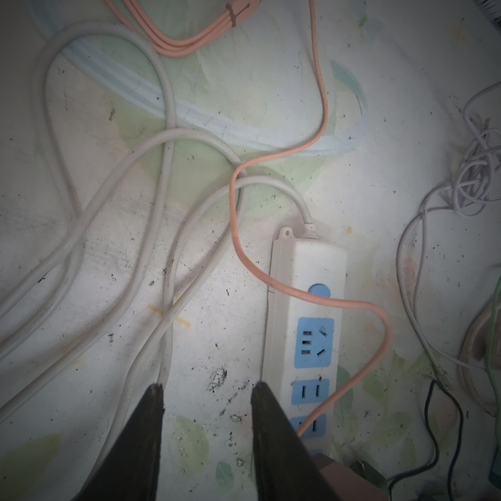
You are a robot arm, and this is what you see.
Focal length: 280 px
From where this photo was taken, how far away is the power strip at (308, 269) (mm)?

205 millimeters

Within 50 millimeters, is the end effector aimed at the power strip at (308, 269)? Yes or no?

no

